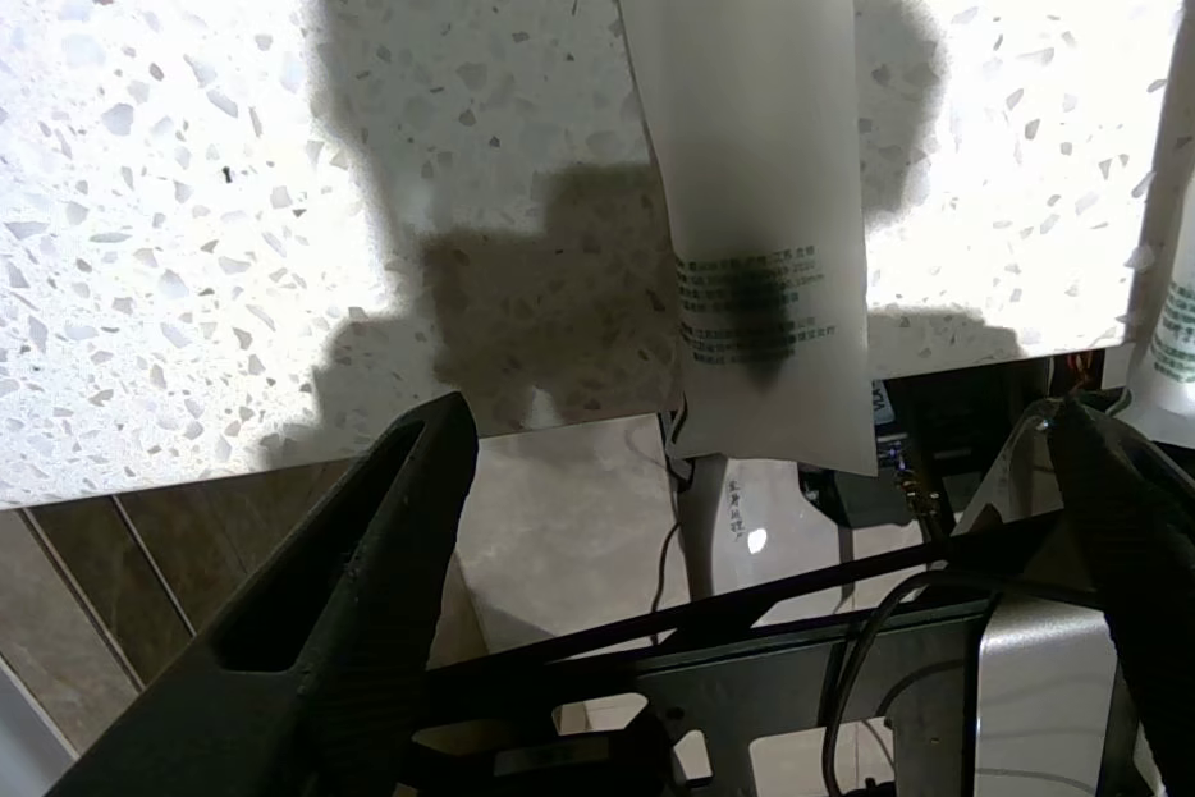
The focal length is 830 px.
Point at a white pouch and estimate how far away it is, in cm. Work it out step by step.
Position in the image: (743, 62)
Edges: (674, 241), (863, 231)
Span in pixels = sqrt((863 - 674)^2 + (241 - 231)^2) = 189 px
Actual span: about 2.8 cm
Distance from the camera = focal length * actual span / span in pixels = 830 * 2.8 / 189 = 12.3 cm
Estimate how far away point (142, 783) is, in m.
0.068
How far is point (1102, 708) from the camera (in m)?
0.310
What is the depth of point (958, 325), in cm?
15.0
